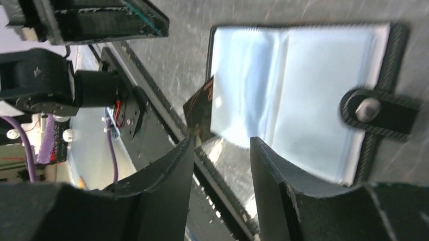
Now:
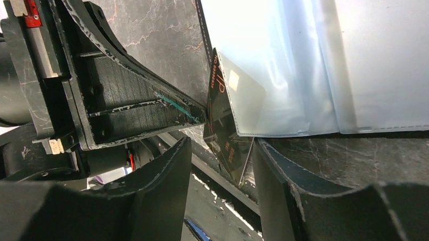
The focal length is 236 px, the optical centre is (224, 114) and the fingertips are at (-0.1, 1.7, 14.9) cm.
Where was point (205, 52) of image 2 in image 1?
[206, 65]
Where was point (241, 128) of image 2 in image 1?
[212, 125]
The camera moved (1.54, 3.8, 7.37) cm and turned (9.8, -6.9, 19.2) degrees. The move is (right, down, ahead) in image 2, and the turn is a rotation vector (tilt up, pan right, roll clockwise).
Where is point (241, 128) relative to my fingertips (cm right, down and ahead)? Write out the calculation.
Same point in image 1: (212, 125)
Lens distortion: small
With the camera's turn undone = (212, 125) rotated by (-9.8, 6.9, -19.2) degrees = (251, 164)
Shift in y = 164 − 128 = 36 px
Pixels from centre = 164 − 114 = 50 px
Depth = (focal length × move down − pixels from centre × move ahead) / shift = (236 × 3.8 − 50 × 7.37) / 36 = (896.8 − 368.5) / 36 = 528.3 / 36 = 14.7 cm
Right of the camera = (x − centre x) × depth / focal length = (241 − 224) × 14.7 / 236 = 1.1 cm
Down from the camera = (y − centre y) × depth / focal length = (128 − 114) × 14.7 / 236 = 0.9 cm
Offset = (right, down, depth) − fingertips = (1.1, 0.9, 14.7) − (-0.1, 1.7, 14.9) = (1.2, -0.8, -0.2) cm
Between the fingers? maybe
